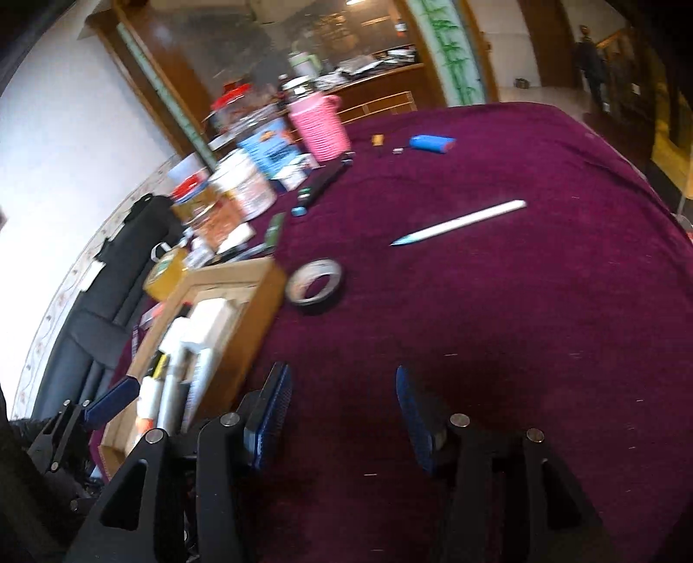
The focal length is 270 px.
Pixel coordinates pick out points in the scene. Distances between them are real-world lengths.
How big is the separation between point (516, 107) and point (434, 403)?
64.4 centimetres

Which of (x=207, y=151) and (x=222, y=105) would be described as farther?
(x=207, y=151)

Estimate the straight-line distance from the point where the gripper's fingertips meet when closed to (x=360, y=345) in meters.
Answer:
0.078

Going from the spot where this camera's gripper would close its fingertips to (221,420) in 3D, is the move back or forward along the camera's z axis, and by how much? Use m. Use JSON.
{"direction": "back", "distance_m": 0.054}

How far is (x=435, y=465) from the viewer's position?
0.063m

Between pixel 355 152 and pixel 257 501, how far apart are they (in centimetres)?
54.3

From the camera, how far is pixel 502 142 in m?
0.307

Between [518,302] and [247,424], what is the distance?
191 millimetres

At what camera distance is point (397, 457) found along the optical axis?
14.3 cm

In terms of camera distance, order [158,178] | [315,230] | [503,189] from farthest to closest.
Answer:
[158,178] → [315,230] → [503,189]

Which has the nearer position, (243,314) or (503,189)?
(243,314)

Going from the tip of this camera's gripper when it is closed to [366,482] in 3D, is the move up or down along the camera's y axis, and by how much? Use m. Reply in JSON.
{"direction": "down", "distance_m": 0.080}

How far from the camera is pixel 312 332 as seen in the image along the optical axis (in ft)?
0.766

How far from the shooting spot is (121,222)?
1.133 meters

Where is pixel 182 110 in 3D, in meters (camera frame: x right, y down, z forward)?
(-0.899, -1.059, 1.014)

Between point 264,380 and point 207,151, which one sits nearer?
point 264,380

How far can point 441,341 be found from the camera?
18.0 cm

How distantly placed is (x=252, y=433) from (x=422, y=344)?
0.467 ft

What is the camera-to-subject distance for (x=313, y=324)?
23.9 cm

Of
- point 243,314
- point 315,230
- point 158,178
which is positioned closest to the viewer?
point 243,314

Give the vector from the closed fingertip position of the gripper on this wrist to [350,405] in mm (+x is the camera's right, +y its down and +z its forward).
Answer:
(5, 39, 49)

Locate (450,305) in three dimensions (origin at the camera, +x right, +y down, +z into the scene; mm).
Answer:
(84, 5, 194)

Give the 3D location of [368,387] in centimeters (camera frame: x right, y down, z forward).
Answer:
(1.9, 6.3, 18.2)

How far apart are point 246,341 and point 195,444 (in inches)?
6.27

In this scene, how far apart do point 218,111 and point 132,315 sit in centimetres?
105.1

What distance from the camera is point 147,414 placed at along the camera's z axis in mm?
225

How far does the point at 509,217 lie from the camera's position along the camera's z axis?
219mm
